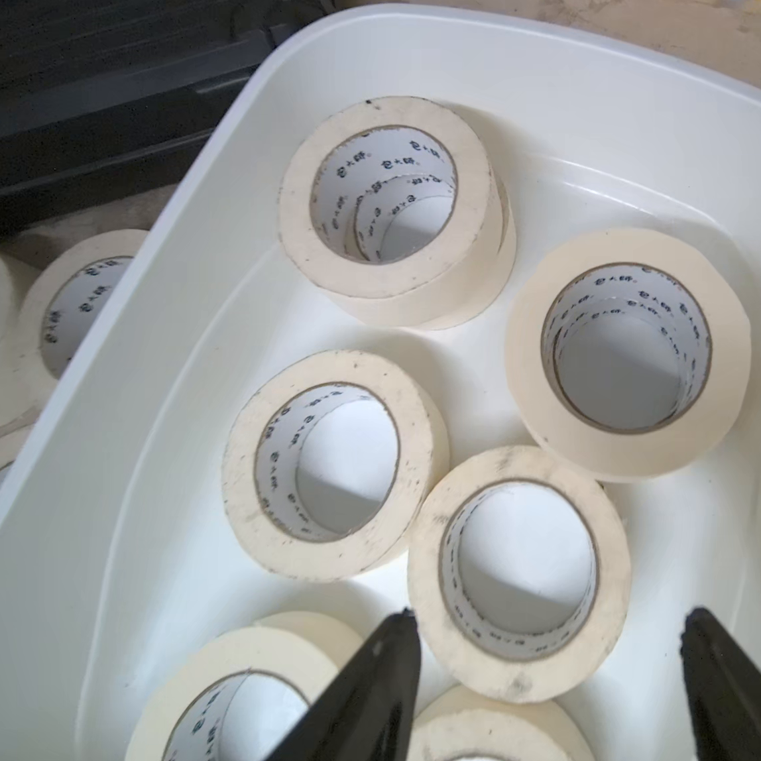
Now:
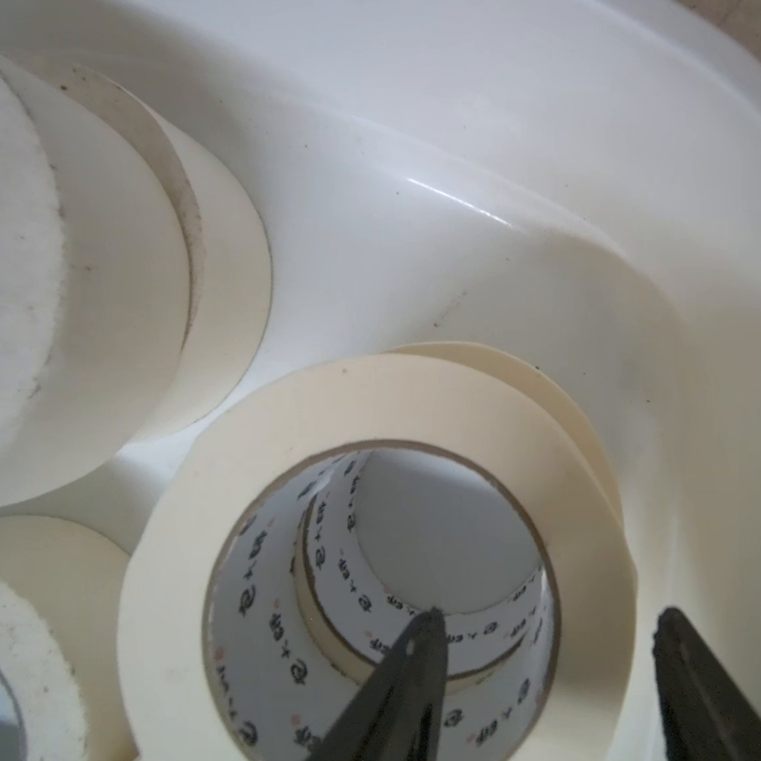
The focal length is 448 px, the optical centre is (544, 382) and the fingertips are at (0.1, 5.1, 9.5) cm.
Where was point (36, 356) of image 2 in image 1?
[476, 226]
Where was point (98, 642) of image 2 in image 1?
[437, 406]
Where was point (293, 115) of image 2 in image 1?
[534, 164]
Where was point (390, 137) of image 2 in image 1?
[584, 170]
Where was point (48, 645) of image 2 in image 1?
[416, 400]
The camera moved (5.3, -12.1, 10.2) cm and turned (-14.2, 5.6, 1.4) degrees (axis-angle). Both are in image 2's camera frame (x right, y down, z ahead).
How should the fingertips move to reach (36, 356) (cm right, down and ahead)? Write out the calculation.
Match in image 1: (476, 226)
Lens distortion: small
Without the rotation = (476, 226) rotated by (14.2, -5.6, -1.4) degrees = (412, 84)
Parallax in x = 412 - 36 = 376 px
Pixels from centre = 412 - 544 = -132 px
Depth = (focal length * move right - pixels from centre * move ahead) / parallax = (448 * 5.3 - (-132) * 10.2) / 376 = (2374.4 - (-1346.4)) / 376 = 3720.8 / 376 = 9.9 cm
Right of the camera = (x - centre x) * depth / focal length = (36 - 544) * 9.9 / 448 = -11.2 cm
Down from the camera = (y - centre y) * depth / focal length = (356 - 382) * 9.9 / 448 = -0.6 cm
Offset = (right, down, depth) - fingertips = (-11.2, -0.6, 9.9) - (0.1, 5.1, 9.5) = (-11.3, -5.7, 0.4) cm
Would the fingertips close on that exact spot? no
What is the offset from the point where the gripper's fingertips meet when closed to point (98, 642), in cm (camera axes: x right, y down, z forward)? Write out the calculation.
Match in image 1: (437, 406)
Lens distortion: small
Without the rotation = (437, 406) rotated by (14.2, -5.6, -1.4) degrees = (386, 296)
Parallax in y = 296 - 642 = -346 px
Pixels from centre = 296 - 382 = -86 px
Depth = (focal length * move down - pixels from centre * move ahead) / parallax = (448 * (-12.1) - (-86) * 10.2) / (-346) = (-5420.8 - (-877.2)) / (-346) = -4543.6 / (-346) = 13.1 cm
Right of the camera ≈ -13.1 cm
Down from the camera ≈ 7.1 cm
Offset = (right, down, depth) - fingertips = (-13.1, 7.1, 13.1) - (0.1, 5.1, 9.5) = (-13.2, 2.0, 3.6) cm
Would the fingertips close on that exact spot? no
